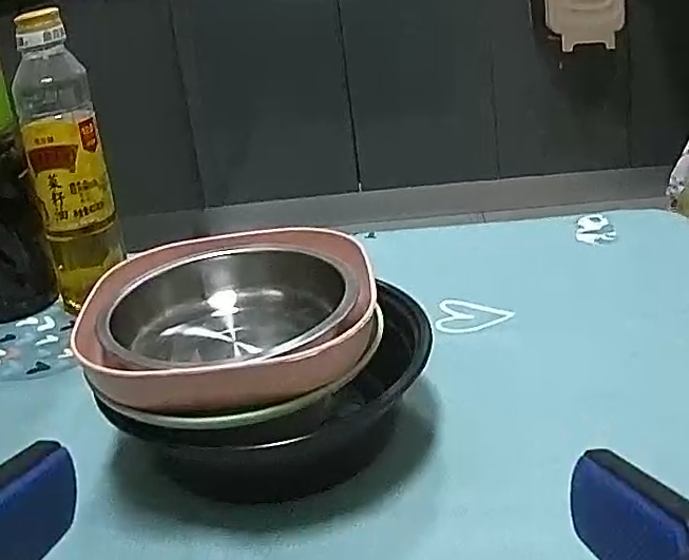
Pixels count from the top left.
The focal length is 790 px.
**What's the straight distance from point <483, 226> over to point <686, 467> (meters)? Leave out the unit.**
0.304

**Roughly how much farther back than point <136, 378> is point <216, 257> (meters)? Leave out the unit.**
0.104

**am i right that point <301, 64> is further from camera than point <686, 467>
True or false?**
true

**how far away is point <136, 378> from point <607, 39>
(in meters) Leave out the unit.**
1.532

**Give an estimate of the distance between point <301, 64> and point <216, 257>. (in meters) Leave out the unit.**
1.437

